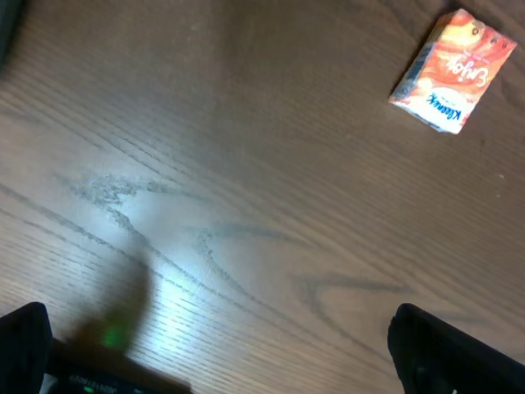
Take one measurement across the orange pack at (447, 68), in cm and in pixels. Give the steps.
Physical size ≈ 5.4 cm
Edges: (420, 51), (484, 92)
Size in pixels = sqrt((484 - 420)^2 + (92 - 51)^2) = 76 px
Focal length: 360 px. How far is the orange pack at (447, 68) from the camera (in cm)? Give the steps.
Distance = focal length * physical size / size in pixels = 360 * 5.4 / 76 = 25.6 cm
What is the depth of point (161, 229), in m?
0.316
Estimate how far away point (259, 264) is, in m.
0.328
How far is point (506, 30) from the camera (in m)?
0.277
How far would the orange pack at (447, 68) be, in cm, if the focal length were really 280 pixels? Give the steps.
Distance = focal length * physical size / size in pixels = 280 * 5.4 / 76 = 19.9 cm
